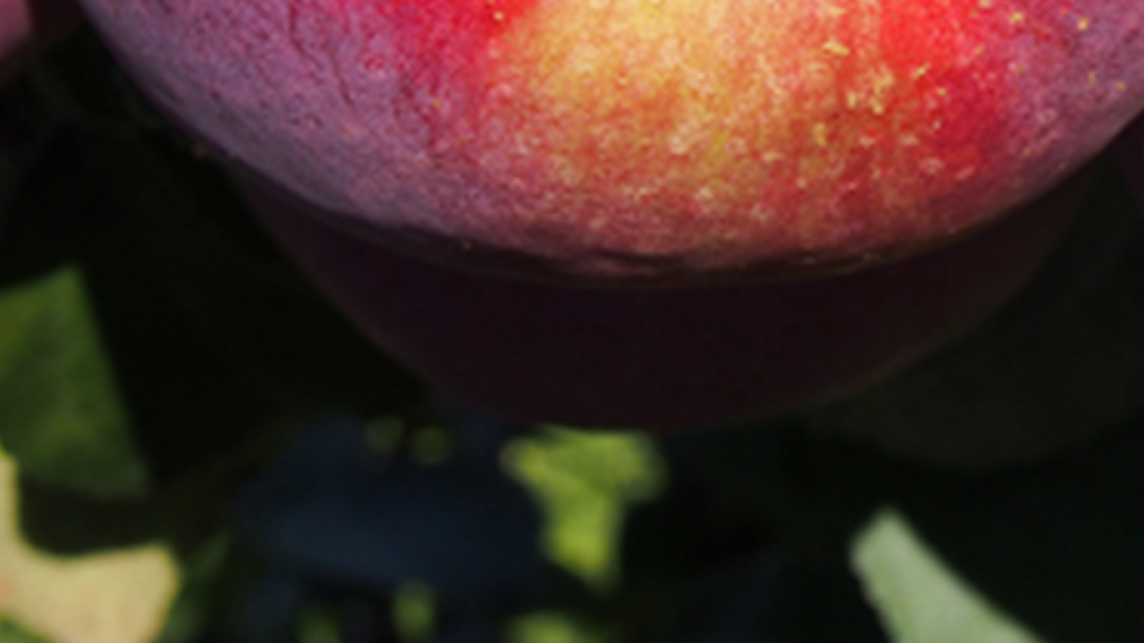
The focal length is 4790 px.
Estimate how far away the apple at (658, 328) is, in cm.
30.9
